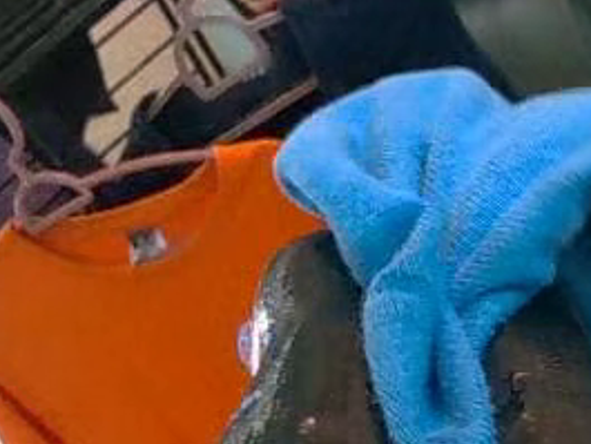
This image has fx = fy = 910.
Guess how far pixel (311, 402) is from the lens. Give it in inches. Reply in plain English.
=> Its depth is about 2.5 inches.
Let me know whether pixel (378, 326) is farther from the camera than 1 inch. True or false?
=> True
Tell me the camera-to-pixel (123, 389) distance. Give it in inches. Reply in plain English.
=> I'd estimate 28.3 inches.
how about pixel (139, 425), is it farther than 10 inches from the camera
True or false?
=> True
